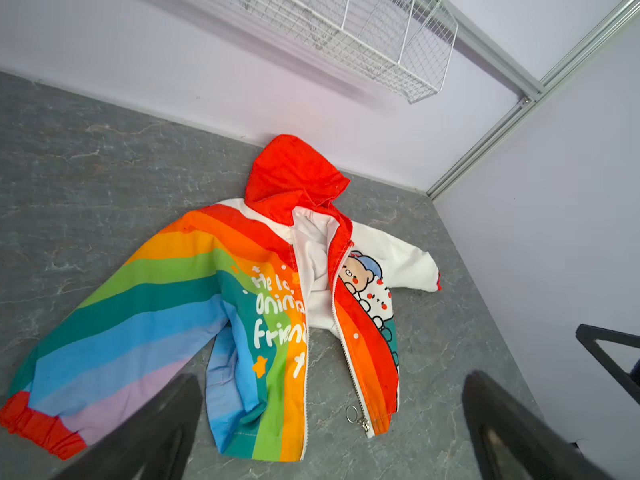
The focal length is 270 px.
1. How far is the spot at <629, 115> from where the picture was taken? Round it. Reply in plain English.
From where the picture was taken, the spot at <629, 115> is about 0.58 m away.
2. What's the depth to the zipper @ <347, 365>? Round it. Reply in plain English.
The zipper @ <347, 365> lies at roughly 0.44 m from the camera.
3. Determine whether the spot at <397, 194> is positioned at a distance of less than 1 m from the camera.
yes
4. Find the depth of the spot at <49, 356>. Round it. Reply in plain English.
The z-distance from the camera to the spot at <49, 356> is 0.27 m.
